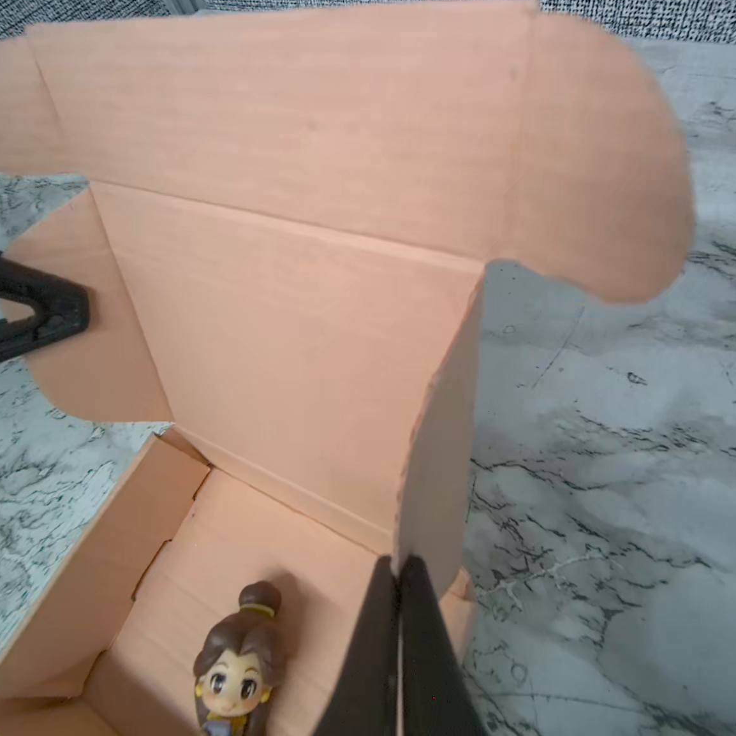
Q: Is my end effector aligned on the small doll figurine inside 4 cm?
A: no
Q: Teleop check: in the wrist view, should I jog up or down to line up with the paper box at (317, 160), and how far?
A: up: 7.9 cm
Q: how far is the paper box off the gripper centerline, left or right?
A: left: 2.0 cm
Q: What forward distance along the gripper's pointing direction separates the fingertips from the small doll figurine?
A: 2.0 cm
